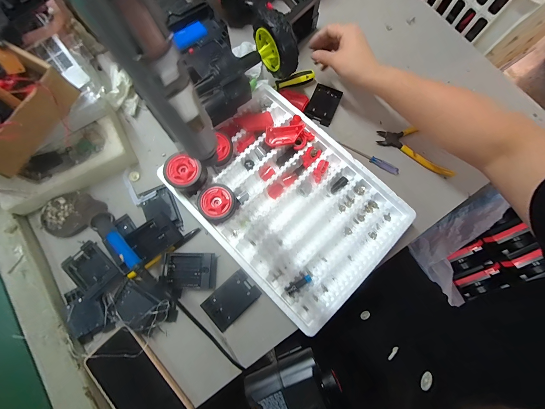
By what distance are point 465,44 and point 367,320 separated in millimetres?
608

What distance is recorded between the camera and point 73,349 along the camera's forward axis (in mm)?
334

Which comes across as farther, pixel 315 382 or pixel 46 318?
pixel 46 318

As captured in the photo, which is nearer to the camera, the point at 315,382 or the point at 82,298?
the point at 315,382

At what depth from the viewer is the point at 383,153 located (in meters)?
0.432

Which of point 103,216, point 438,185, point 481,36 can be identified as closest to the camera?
point 103,216

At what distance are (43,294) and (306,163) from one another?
1.496ft

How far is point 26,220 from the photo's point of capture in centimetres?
39.1

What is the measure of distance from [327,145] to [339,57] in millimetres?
140

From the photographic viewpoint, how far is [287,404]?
228 millimetres

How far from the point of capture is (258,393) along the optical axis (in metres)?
0.232

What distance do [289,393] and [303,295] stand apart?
0.134 m

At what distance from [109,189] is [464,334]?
0.681 m

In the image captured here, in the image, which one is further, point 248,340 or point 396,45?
point 396,45

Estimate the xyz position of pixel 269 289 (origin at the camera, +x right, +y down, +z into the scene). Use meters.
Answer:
(-0.004, 0.122, 0.339)

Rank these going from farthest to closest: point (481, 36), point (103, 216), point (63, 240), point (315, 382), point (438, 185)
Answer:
point (481, 36) > point (438, 185) > point (63, 240) > point (103, 216) > point (315, 382)

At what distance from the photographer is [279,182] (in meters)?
0.399

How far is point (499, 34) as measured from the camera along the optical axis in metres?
0.476

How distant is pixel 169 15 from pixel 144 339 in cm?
51.8

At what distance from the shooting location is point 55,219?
0.386 metres

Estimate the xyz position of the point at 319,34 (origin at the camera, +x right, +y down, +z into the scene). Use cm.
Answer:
(7.9, -28.9, 40.0)

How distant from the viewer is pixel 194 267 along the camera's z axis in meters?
0.374

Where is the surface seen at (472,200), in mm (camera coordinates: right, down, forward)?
(442, -8, 521)
